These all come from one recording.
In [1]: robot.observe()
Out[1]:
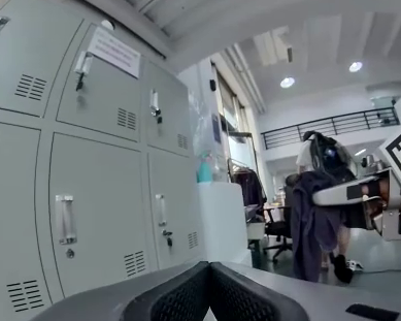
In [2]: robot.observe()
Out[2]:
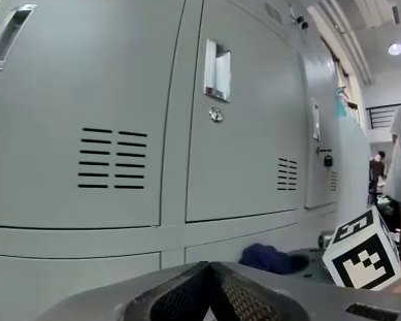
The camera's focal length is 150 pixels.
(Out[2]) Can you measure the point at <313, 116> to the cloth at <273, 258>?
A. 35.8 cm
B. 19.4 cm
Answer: A. 35.8 cm
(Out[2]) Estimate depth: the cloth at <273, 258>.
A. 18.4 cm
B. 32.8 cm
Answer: A. 18.4 cm
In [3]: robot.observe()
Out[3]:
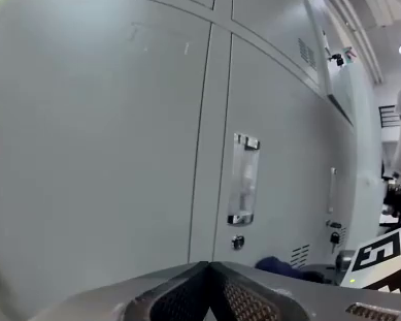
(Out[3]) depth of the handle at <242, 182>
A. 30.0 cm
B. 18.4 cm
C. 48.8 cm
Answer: B. 18.4 cm
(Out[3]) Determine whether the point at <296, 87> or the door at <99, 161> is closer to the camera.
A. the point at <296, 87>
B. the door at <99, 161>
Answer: B. the door at <99, 161>
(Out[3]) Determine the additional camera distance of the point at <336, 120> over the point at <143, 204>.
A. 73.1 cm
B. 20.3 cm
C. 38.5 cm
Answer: B. 20.3 cm
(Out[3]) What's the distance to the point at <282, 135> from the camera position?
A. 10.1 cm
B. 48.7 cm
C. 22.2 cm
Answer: C. 22.2 cm
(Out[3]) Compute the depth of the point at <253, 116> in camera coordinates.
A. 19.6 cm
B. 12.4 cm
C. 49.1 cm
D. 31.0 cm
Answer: A. 19.6 cm
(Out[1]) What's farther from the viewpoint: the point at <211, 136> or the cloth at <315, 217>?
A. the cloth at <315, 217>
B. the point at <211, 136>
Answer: B. the point at <211, 136>
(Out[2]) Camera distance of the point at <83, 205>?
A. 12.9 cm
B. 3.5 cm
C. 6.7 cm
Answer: A. 12.9 cm
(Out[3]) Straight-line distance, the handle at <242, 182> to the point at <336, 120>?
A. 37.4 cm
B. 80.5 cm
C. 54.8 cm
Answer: A. 37.4 cm
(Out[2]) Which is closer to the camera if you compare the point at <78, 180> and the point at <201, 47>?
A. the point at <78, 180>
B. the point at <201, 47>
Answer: A. the point at <78, 180>
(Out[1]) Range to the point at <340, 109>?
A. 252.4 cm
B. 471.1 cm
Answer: B. 471.1 cm
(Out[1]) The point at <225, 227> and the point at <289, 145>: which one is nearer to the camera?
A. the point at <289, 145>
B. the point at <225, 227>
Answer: B. the point at <225, 227>
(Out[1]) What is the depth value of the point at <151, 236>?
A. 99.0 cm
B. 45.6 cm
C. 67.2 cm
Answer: B. 45.6 cm
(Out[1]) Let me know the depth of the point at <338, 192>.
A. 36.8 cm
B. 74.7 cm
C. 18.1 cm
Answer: C. 18.1 cm
